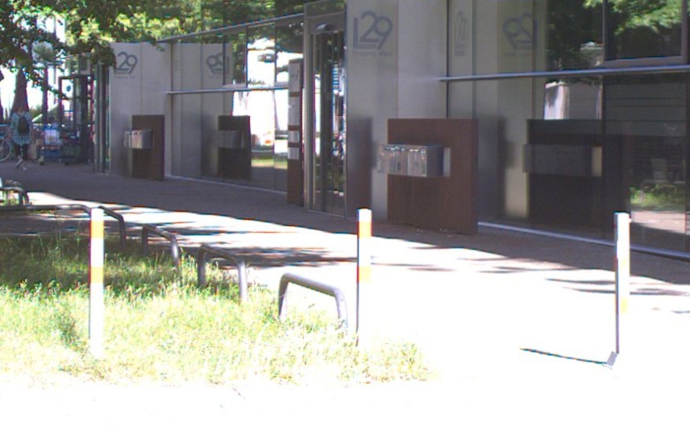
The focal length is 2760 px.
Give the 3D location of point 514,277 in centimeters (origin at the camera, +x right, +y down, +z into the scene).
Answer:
(144, 52, 2342)

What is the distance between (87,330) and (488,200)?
13.4 metres

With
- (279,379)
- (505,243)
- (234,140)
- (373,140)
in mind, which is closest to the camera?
(279,379)

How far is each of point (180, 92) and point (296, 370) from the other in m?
40.5

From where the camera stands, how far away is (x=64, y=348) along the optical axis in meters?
15.7

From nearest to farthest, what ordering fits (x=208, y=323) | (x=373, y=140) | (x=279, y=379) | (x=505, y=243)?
(x=279, y=379) < (x=208, y=323) < (x=505, y=243) < (x=373, y=140)

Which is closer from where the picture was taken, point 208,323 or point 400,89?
point 208,323

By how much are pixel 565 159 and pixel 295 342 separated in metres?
16.6

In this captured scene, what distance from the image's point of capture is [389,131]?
110 ft

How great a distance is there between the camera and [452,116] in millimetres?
33433

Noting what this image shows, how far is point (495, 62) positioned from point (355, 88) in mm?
2325

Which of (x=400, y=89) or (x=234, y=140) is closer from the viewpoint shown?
(x=400, y=89)

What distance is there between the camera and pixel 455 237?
28.7m

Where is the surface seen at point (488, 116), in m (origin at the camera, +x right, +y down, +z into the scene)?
(1.73, -1.19, 33.46)

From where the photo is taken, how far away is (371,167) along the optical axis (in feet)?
109

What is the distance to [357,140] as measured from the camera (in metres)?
34.5

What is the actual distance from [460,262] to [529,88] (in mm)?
8568

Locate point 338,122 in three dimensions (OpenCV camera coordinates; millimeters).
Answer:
(-85, -1184, 35537)

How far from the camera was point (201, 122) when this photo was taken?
55.7 meters

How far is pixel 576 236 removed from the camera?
28576 mm

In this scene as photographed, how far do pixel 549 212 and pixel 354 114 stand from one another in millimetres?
3132

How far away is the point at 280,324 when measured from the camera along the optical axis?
1833 centimetres
